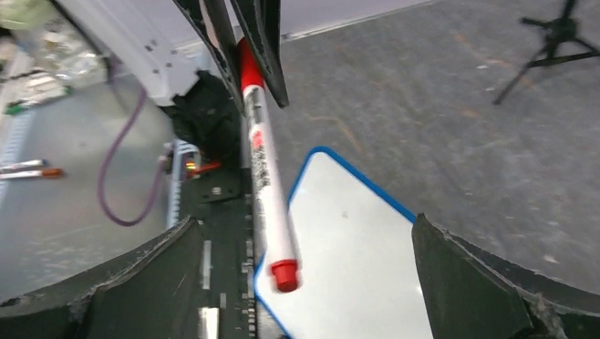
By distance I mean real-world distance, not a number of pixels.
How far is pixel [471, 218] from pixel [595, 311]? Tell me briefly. The distance is about 45.5 centimetres.
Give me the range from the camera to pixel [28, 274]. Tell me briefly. I'd say 60.1 centimetres.
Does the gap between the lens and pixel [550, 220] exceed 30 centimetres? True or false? True
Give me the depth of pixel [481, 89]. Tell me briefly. Looks like 58.5 centimetres.
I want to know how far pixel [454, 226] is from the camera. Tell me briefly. Roughly 48.3 centimetres from the viewpoint.
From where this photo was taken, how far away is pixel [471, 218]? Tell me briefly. Looks like 48.2 centimetres.
